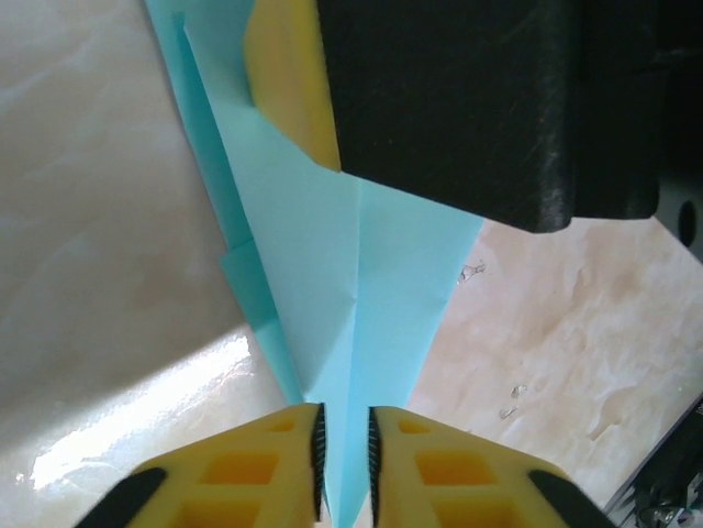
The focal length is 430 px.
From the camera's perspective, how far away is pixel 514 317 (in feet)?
0.579

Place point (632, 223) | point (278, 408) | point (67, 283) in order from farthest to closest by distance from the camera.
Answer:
point (632, 223) > point (278, 408) > point (67, 283)

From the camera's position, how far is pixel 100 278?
0.311 ft

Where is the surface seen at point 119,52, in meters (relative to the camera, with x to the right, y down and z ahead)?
(-0.046, -0.044, 0.087)

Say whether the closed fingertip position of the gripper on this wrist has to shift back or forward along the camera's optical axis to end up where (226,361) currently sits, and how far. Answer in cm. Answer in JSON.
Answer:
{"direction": "forward", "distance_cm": 2.2}

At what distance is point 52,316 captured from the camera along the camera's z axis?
0.092 m

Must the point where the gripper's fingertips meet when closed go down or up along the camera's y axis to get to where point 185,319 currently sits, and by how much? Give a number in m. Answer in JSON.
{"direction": "up", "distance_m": 0.021}

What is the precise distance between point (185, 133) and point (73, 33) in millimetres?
27

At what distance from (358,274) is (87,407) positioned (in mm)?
77

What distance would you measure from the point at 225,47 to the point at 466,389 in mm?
144

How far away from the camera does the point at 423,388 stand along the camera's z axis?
0.519ft

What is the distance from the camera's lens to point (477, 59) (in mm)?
55

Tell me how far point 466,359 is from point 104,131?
0.140 m

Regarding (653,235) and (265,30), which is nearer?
(265,30)

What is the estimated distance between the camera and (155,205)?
97 millimetres

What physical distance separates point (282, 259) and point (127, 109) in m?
0.049

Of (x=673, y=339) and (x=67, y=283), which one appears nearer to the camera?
(x=67, y=283)

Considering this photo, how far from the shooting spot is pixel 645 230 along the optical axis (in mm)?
217

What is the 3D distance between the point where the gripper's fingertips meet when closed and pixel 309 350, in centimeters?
3.4

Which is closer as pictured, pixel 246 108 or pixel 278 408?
pixel 246 108

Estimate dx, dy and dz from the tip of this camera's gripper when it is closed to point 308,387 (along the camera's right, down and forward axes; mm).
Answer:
(-11, 1, 32)

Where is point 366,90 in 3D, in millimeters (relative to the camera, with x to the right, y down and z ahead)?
(3, -26, 63)

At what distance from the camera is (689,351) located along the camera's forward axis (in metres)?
0.287

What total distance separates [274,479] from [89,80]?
0.270 ft

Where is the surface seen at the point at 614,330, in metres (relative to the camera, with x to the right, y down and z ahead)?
(0.142, 0.033, 0.224)

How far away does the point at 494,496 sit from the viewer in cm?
5.8

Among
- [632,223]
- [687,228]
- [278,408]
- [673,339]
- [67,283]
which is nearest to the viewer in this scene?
[687,228]
